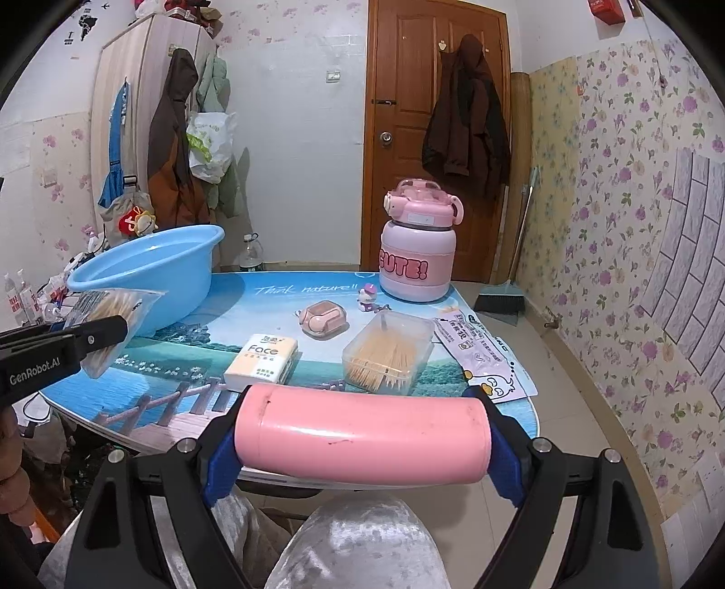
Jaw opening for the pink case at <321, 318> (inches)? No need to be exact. 2 inches
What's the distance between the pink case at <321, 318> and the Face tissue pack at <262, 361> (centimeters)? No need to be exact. 8 centimeters
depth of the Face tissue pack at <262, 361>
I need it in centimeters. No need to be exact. 22 centimeters
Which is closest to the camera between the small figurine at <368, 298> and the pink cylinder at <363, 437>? The pink cylinder
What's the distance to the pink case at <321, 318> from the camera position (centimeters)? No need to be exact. 28 centimeters
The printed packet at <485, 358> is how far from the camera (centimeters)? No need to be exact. 25 centimeters
